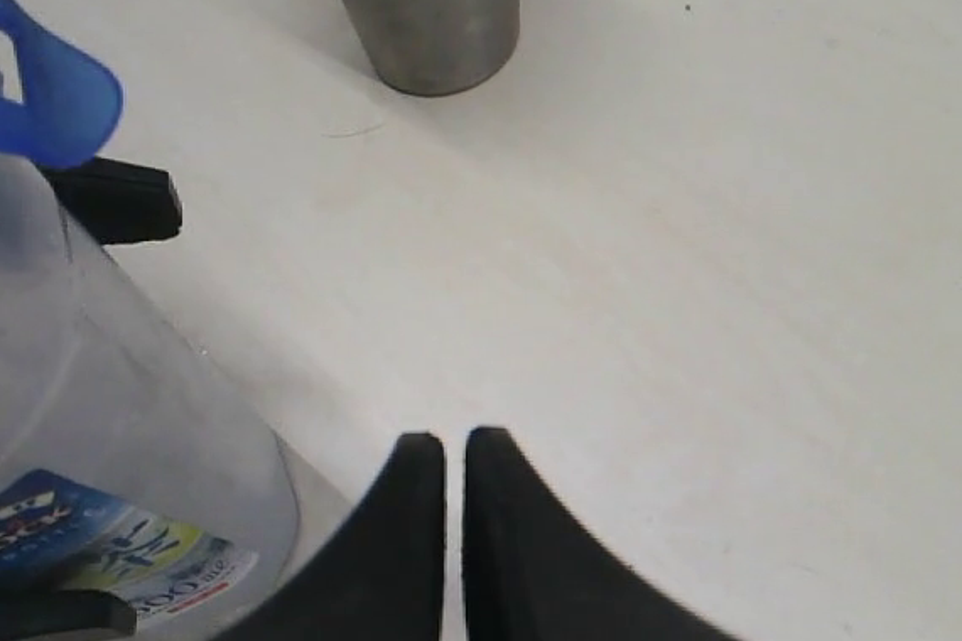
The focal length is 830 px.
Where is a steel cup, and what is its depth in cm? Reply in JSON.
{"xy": [422, 2], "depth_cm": 27.1}
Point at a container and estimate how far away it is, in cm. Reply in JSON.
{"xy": [56, 434], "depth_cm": 13.7}
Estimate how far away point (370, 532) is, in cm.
8.6
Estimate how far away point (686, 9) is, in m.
0.314
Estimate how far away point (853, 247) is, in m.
0.255
